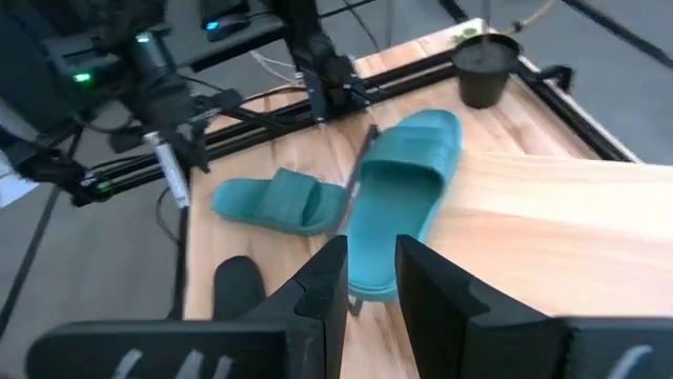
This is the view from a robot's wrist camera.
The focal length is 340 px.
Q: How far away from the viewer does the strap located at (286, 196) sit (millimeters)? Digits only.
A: 577
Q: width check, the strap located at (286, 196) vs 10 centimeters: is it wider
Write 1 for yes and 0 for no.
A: 0
